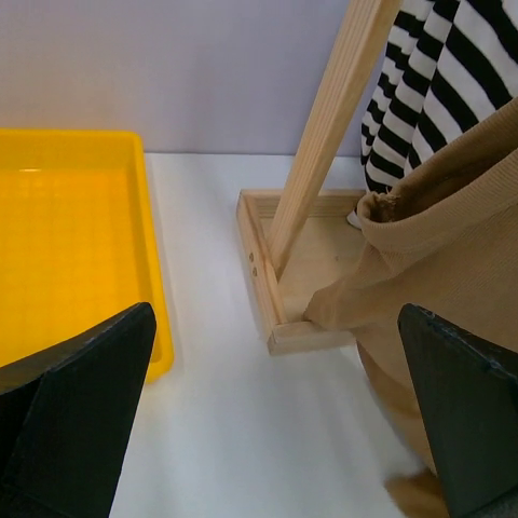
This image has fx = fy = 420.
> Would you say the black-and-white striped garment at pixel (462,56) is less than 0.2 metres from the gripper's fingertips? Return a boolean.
false
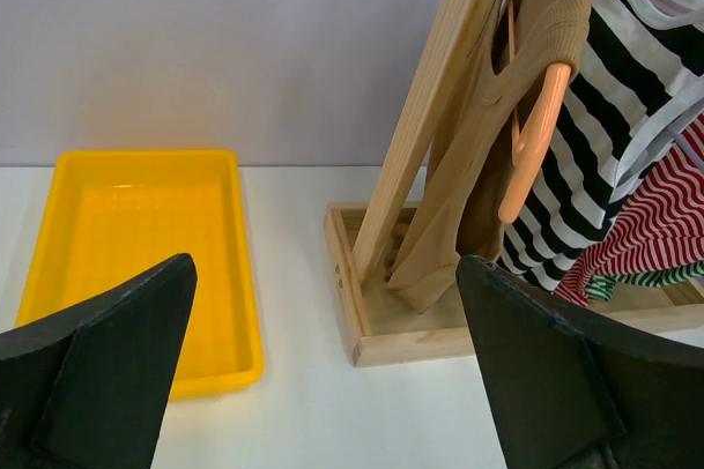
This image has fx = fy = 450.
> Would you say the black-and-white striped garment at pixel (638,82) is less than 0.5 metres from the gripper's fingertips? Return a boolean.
true
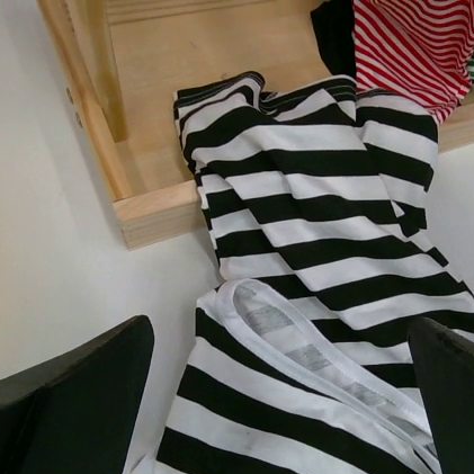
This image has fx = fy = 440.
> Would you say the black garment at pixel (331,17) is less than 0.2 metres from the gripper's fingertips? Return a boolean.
false
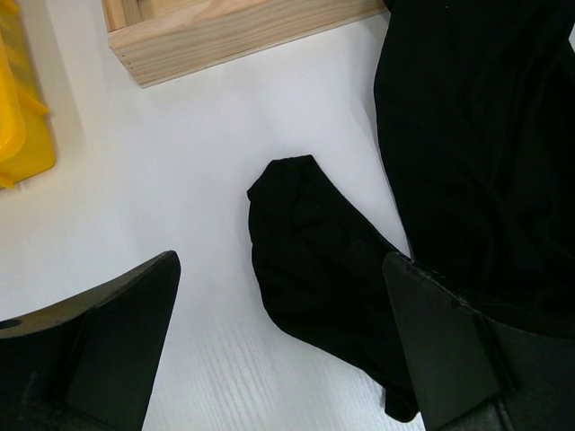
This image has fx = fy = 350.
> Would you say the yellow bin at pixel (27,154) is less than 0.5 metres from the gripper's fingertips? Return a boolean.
true
